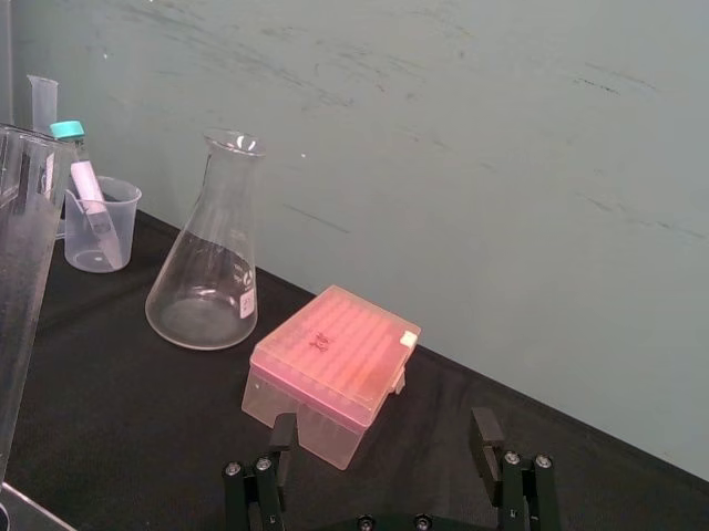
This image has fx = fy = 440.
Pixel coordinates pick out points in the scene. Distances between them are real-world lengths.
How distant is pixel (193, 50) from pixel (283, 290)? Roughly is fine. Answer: 0.48 m
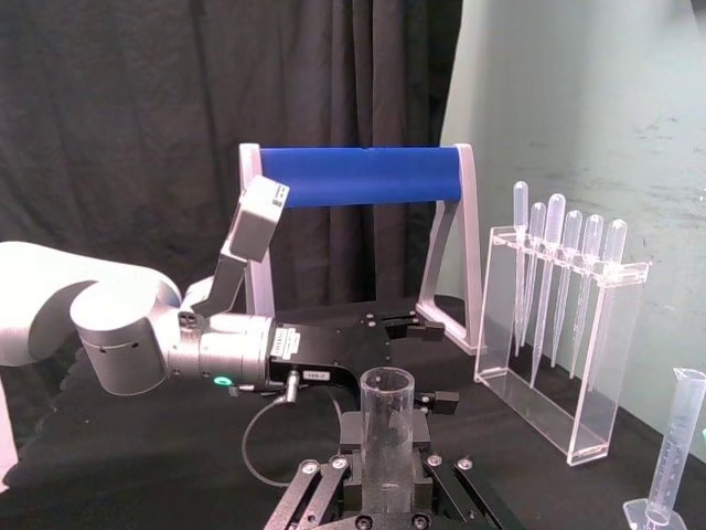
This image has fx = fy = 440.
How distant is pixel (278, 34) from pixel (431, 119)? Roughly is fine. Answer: 0.42 m
